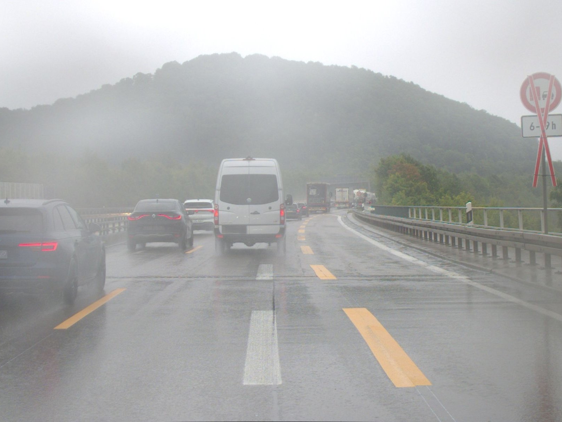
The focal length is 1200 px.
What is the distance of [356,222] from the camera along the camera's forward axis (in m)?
22.1

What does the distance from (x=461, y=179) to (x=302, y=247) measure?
1085 centimetres

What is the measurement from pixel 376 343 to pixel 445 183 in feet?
33.6

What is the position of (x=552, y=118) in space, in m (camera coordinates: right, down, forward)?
(4.83, -1.63, 21.44)

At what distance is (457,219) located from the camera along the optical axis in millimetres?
21722

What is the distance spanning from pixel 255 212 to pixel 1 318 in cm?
1765

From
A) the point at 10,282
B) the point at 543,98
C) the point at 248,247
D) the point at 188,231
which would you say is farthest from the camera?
the point at 188,231

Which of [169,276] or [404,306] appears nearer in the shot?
[404,306]

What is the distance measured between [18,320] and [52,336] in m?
0.46

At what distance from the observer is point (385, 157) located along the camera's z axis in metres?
21.8

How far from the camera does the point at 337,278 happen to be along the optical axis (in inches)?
845

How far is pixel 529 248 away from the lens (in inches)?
848

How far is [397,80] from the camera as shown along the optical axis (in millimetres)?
21851

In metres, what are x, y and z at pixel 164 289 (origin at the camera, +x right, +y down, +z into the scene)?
(-3.44, 2.31, 35.59)

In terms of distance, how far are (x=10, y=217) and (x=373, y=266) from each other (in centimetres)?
888

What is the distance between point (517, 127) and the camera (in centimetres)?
2159

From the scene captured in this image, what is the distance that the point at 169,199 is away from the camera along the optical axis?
1255 inches

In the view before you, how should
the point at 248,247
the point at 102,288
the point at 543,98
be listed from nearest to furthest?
the point at 102,288
the point at 543,98
the point at 248,247

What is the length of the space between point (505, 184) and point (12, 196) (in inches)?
398

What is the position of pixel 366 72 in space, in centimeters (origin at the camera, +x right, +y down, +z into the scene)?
(156, -251, 2198)

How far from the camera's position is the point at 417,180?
71.3 ft

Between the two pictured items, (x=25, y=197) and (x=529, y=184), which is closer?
(x=25, y=197)

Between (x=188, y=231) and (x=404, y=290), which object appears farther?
(x=188, y=231)
